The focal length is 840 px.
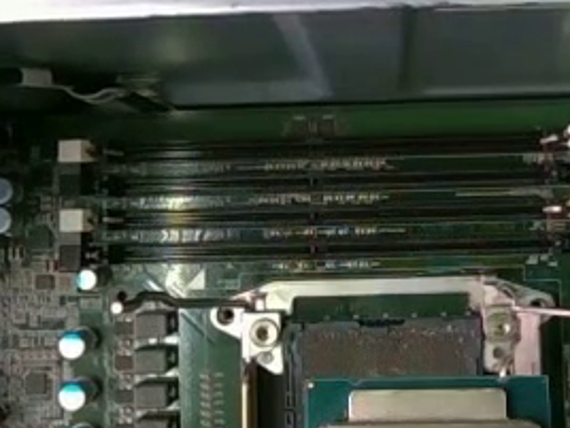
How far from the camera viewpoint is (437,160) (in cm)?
25.1

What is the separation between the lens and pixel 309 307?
0.841ft

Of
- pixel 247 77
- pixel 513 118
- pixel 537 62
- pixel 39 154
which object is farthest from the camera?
pixel 39 154

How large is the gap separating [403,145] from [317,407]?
0.118 meters

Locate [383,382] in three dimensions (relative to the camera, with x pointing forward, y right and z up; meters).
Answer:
(0.154, 0.018, -0.030)

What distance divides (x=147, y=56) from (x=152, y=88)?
45mm

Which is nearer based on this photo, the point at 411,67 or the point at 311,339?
the point at 411,67

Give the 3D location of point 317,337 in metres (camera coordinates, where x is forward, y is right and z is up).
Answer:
(0.255, 0.010, -0.036)

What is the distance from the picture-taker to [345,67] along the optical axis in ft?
0.682

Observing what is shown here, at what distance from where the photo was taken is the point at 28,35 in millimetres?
185

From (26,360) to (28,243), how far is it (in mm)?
36

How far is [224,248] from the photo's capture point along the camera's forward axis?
0.261m

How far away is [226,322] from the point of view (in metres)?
0.260

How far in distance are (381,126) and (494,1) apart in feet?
0.485

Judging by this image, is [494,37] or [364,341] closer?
[494,37]

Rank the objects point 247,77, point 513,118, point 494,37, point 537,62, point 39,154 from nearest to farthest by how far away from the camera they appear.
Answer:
point 494,37 < point 537,62 < point 247,77 < point 513,118 < point 39,154

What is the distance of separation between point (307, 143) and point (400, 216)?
3.6 cm

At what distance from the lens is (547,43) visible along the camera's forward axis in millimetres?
181

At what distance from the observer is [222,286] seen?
10.27 inches

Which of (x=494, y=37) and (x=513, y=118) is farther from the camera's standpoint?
(x=513, y=118)

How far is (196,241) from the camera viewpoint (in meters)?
0.262

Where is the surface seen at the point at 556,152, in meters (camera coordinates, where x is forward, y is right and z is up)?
(0.241, 0.080, 0.018)

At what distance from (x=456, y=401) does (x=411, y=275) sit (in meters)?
0.102
